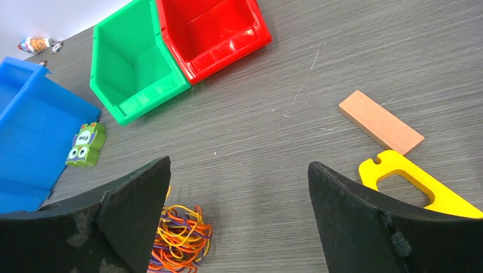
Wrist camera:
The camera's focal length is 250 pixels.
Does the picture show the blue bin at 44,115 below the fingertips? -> no
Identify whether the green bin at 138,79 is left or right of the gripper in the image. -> left
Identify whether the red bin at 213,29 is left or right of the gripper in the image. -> left
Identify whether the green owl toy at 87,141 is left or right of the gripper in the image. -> left
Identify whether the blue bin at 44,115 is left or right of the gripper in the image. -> left
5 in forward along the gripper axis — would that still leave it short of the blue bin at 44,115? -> yes
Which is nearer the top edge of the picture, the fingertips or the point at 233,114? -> the point at 233,114
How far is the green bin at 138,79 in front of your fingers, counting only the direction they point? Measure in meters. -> 0.265 m
